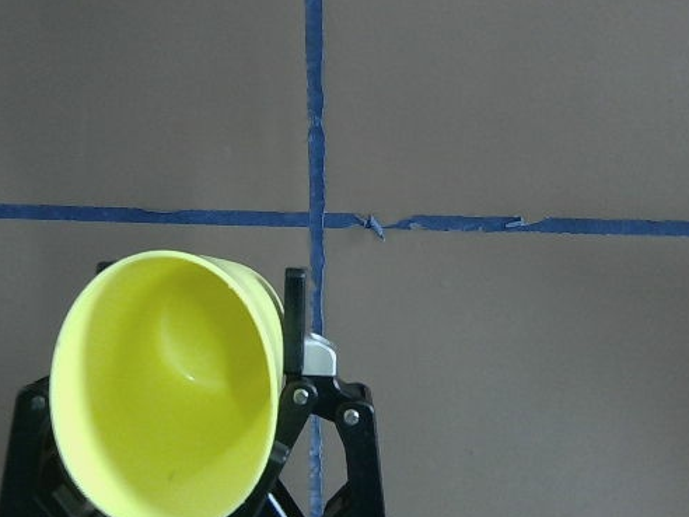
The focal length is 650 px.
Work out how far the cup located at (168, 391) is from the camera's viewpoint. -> Approx. 0.249 metres
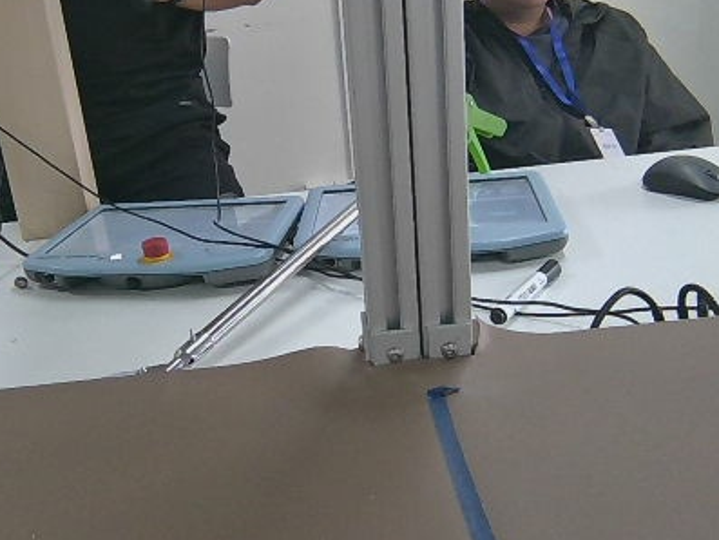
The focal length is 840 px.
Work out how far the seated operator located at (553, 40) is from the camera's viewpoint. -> Approx. 1.629 metres
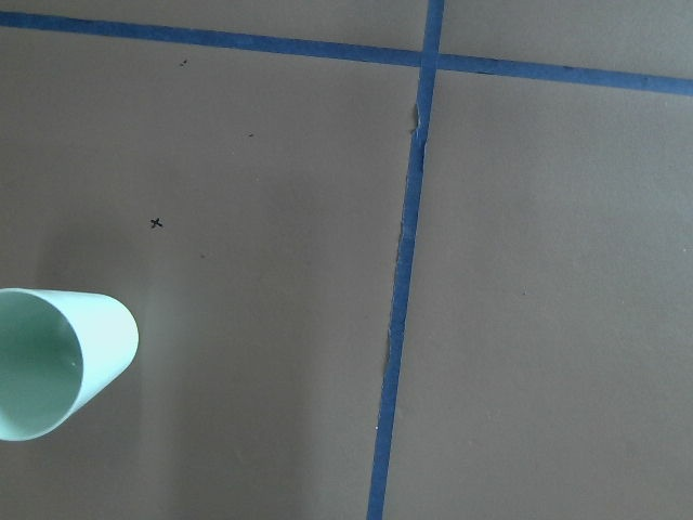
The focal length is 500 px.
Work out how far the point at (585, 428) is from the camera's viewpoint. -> Approx. 0.327 metres
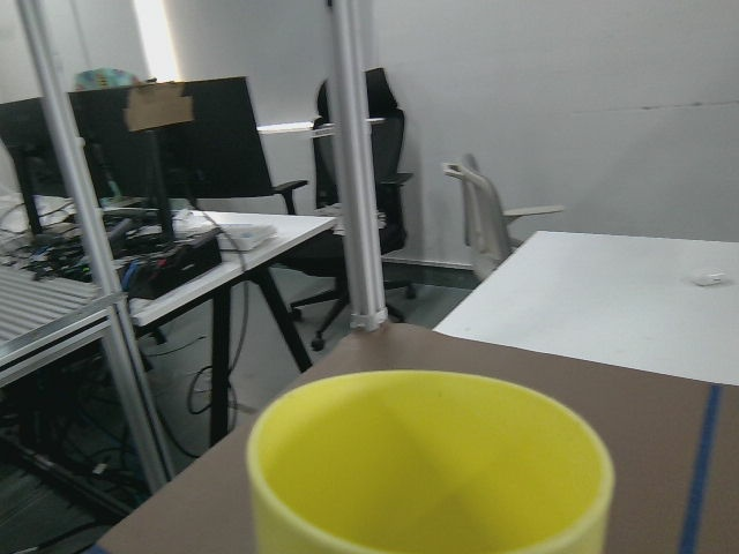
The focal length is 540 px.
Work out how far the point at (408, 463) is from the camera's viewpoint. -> Approx. 0.146 metres
